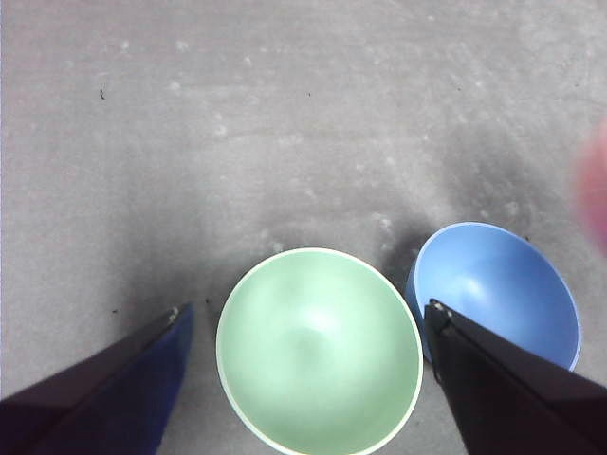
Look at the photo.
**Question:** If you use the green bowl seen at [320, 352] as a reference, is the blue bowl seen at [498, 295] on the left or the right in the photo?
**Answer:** Right

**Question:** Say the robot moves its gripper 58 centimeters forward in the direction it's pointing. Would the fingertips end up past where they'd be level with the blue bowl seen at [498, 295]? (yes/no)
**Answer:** Yes

